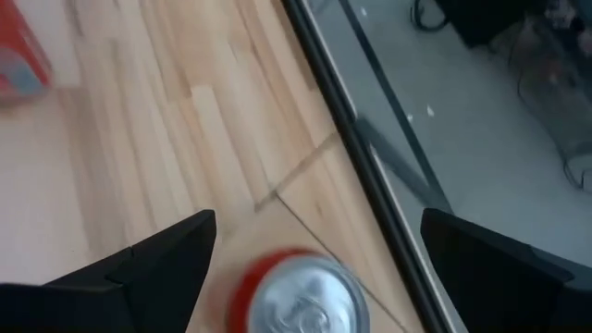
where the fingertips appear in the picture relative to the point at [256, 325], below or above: above
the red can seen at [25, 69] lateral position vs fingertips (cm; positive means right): -22.2
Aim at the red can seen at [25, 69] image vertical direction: up
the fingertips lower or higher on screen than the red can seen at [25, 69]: lower
